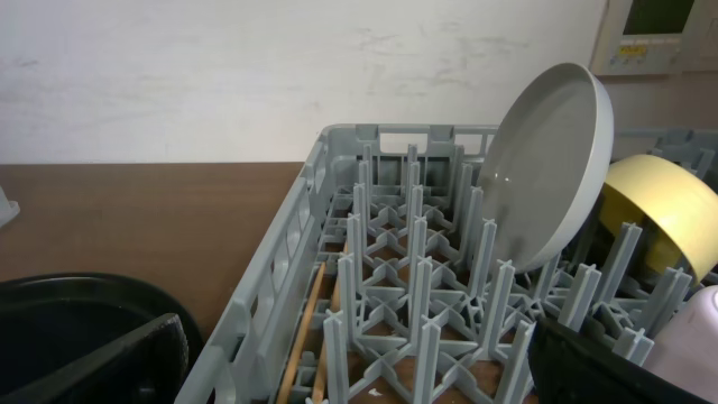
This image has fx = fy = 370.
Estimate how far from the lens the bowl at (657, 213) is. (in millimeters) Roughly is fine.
260mm

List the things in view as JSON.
["grey dish rack", "white plate", "yellow bowl or cup", "pale pink dish", "black round plate or tray", "wooden sticks", "brown table", "white wall", "wall panel with a screen", "black gripper fingers"]

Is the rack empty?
No, it holds dishes.

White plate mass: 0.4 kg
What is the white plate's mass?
0.4 kg

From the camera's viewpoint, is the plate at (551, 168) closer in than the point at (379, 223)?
Yes

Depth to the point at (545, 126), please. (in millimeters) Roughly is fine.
334mm

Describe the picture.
A grey dish rack holding a white plate, a yellow dish and a pale pink dish stands on a brown table by a white wall, with a round black dish to its left and black gripper fingers in the foreground.

